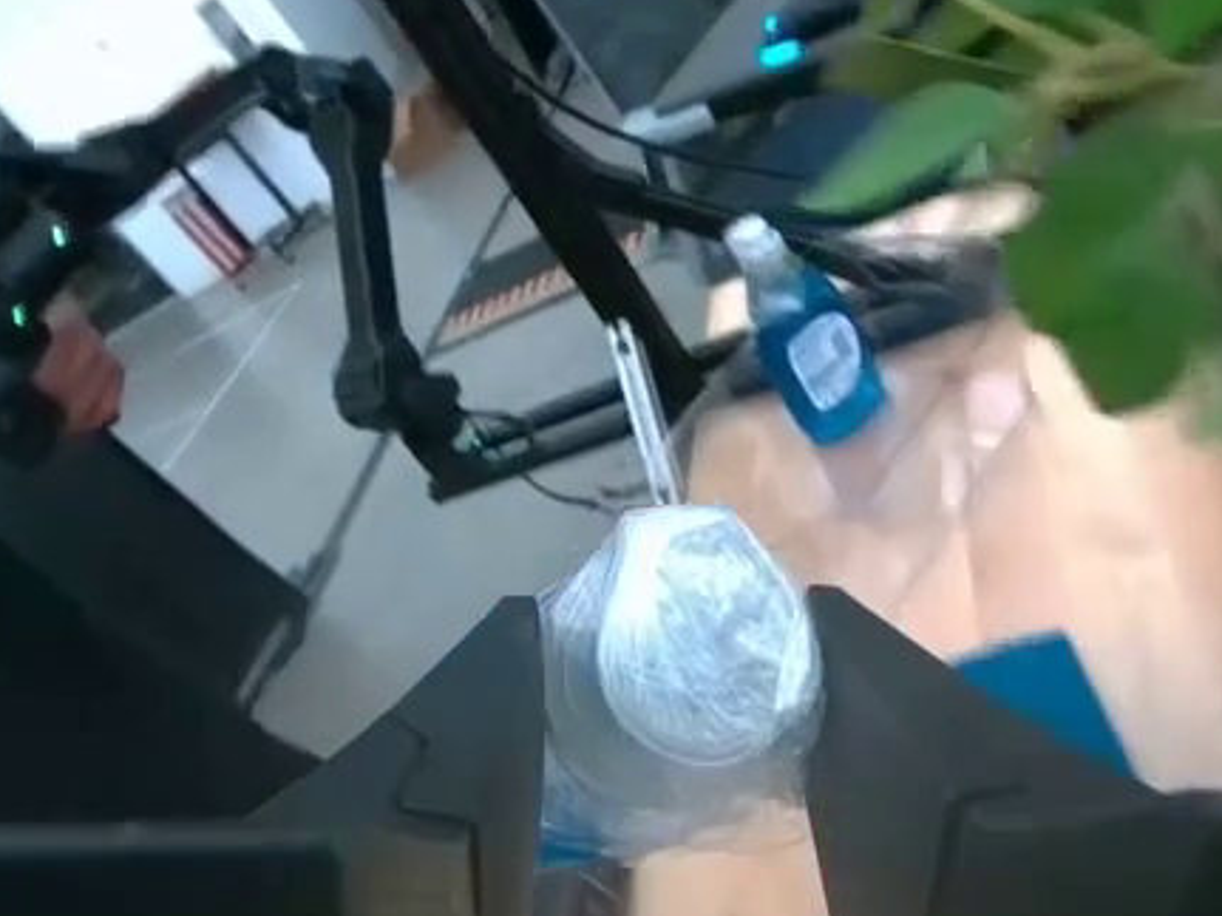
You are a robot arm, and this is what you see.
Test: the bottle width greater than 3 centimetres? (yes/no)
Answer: Yes.
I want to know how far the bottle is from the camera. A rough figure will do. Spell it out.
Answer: Sixty-one centimetres.
